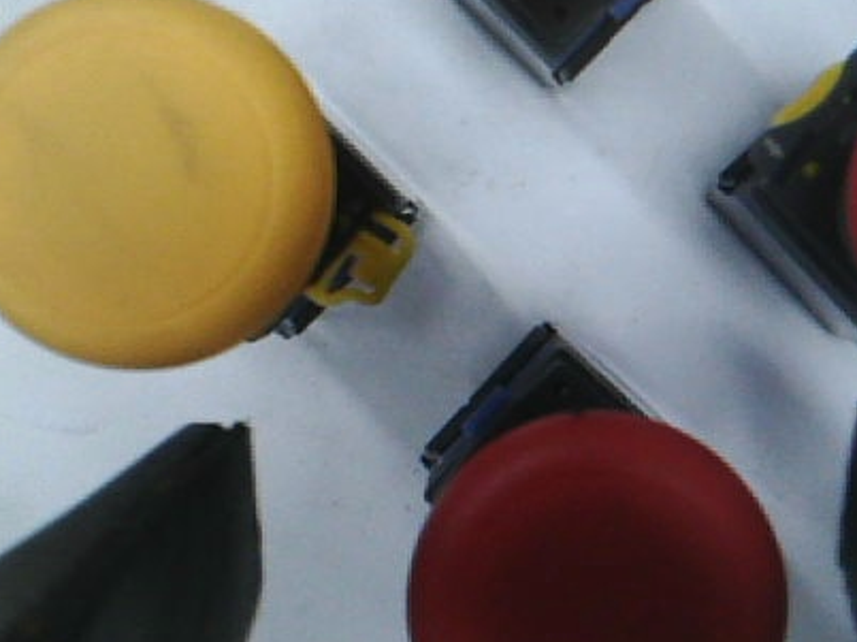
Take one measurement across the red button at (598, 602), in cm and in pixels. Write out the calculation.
True span ≈ 3.8 cm
Edge pixels: (410, 602), (785, 602)
Apparent span = 785 - 410 = 375 px
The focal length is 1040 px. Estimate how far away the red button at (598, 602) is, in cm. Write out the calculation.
Depth = focal length · true span / apparent span = 1040 · 3.8 / 375 = 10.5 cm
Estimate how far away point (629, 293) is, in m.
0.179
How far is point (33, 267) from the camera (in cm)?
10.2
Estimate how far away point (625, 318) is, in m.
0.179
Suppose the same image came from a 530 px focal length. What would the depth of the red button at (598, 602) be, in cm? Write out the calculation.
Depth = focal length · true span / apparent span = 530 · 3.8 / 375 = 5.4 cm
